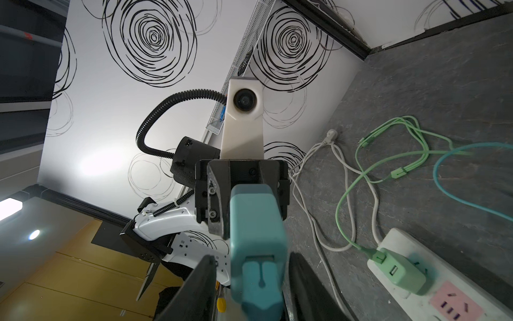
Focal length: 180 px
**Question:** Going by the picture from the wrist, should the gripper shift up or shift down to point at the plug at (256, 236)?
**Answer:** Up.

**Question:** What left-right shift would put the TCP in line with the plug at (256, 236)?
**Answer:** 3 millimetres right.

